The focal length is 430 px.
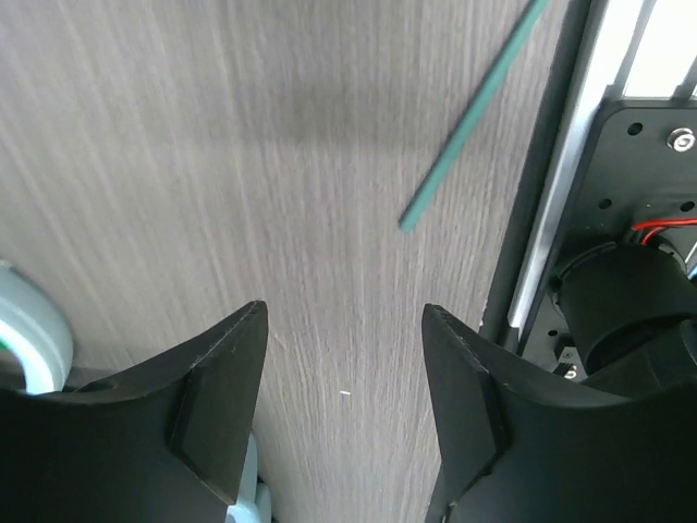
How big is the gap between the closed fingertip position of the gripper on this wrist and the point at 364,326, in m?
0.16

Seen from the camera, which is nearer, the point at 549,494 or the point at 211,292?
the point at 549,494

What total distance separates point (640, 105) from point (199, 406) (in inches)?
8.43

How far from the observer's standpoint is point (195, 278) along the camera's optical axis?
295 mm

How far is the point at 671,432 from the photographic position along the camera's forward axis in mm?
39

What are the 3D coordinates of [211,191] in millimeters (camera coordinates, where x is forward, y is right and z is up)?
(248, -81, 41)

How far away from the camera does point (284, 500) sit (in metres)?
0.53

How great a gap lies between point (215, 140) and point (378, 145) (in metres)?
0.09

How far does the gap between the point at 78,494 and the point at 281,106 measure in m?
0.19

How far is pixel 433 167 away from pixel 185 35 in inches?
5.29

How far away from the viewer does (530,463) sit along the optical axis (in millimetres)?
61

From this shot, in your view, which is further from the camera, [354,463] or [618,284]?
[354,463]

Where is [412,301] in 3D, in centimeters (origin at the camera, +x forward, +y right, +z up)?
(28.7, 4.2, -2.7)

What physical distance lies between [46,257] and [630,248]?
36.7 centimetres

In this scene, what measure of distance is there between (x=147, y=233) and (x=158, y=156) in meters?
0.06

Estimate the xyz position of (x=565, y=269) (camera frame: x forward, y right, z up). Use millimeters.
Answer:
(240, 122, -5)

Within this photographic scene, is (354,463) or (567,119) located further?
(354,463)

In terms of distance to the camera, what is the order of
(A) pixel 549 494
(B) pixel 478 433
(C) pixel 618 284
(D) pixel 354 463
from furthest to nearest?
(D) pixel 354 463
(C) pixel 618 284
(B) pixel 478 433
(A) pixel 549 494

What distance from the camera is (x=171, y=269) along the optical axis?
11.48 inches

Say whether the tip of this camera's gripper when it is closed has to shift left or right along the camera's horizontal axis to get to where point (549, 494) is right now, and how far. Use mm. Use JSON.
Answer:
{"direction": "right", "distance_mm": 32}

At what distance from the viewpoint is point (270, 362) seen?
13.68 inches

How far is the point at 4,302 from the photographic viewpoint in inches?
11.42

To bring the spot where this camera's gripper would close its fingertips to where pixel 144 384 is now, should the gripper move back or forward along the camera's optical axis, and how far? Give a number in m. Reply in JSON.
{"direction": "back", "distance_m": 0.073}

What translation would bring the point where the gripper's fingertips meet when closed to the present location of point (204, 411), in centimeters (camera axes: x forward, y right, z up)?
(-6.2, -2.7, -1.3)

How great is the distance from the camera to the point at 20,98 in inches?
8.82

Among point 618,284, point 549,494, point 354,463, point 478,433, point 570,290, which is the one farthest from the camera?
point 354,463

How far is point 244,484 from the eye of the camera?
377 mm
